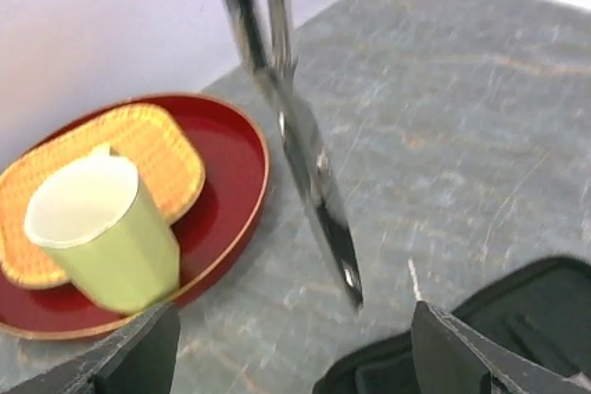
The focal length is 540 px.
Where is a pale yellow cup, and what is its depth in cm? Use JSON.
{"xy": [100, 210], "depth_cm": 38.5}
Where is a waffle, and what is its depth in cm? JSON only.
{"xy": [140, 131], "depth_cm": 55.8}
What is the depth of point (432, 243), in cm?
42.8
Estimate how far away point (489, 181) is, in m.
0.46
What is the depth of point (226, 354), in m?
0.40
